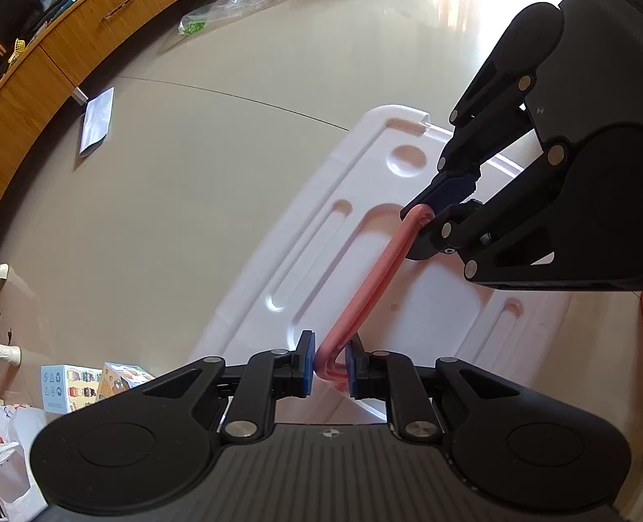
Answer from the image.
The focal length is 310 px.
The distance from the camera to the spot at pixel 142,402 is 0.06 meters.
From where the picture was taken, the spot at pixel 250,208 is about 0.42 meters away.
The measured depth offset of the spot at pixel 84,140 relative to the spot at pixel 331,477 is 0.54 meters.
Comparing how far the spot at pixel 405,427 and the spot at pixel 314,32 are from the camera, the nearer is the spot at pixel 405,427.
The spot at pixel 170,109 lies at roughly 0.55 meters from the camera.
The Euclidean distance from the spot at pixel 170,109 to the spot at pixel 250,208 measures 0.37 meters.
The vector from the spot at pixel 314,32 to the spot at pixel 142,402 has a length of 0.75 meters.
